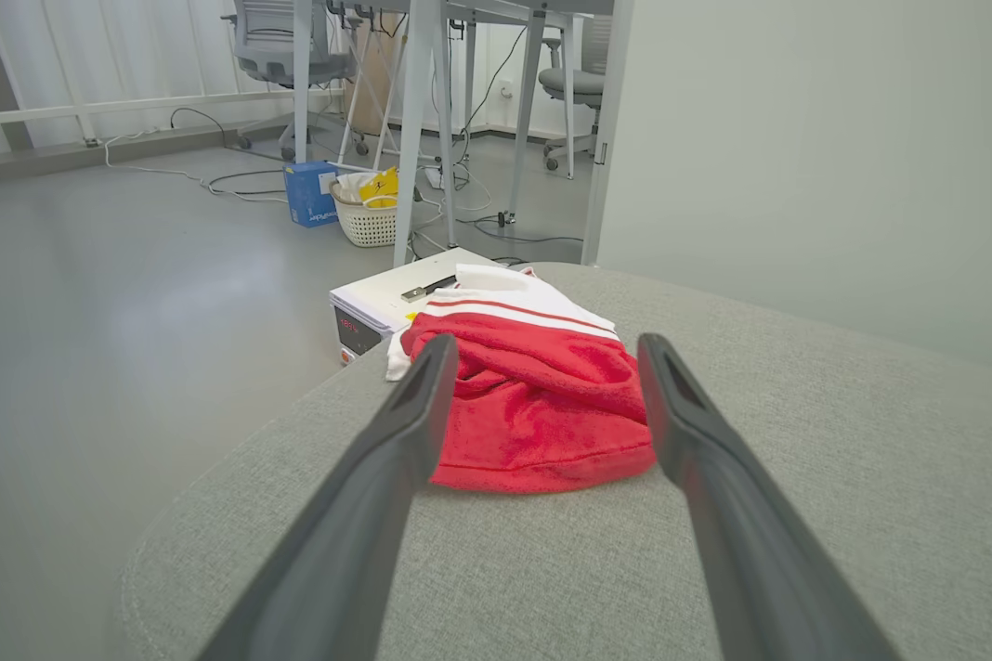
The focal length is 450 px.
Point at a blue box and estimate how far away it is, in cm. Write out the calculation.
Pixel: (311, 174)
Endpoints: (309, 161), (311, 226)
Apparent size = √((311 - 309)² + (226 - 161)²) = 65 px
Physical size ≈ 21.9 cm
Distance = focal length · physical size / apparent size = 450 · 21.9 / 65 = 151.6 cm
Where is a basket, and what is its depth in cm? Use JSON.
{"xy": [365, 221], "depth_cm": 141.4}
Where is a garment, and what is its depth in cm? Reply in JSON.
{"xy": [547, 433], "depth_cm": 26.8}
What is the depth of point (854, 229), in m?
0.60
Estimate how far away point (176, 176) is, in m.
2.10
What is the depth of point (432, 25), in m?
0.96
